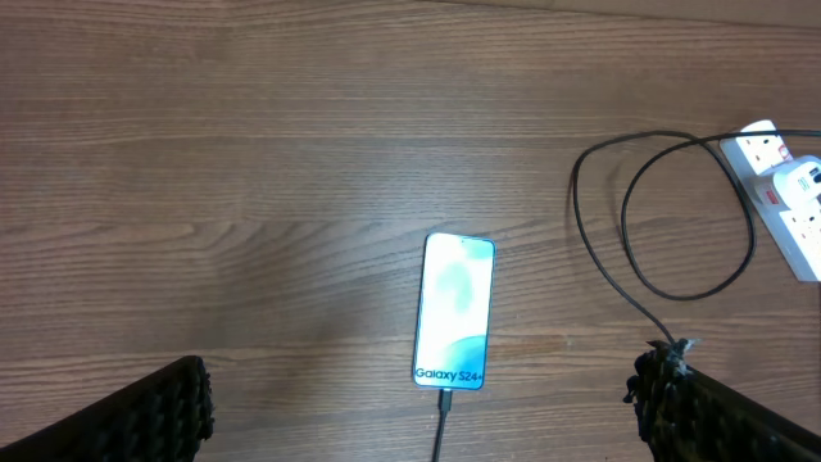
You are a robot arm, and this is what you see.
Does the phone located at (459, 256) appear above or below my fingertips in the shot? Above.
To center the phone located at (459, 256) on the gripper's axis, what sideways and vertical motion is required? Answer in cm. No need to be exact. 5 cm right / 15 cm down.
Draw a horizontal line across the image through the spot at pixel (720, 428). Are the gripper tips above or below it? Above.
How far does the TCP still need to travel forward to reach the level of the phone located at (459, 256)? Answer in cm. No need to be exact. ~32 cm.
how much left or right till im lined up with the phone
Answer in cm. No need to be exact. 5 cm right.
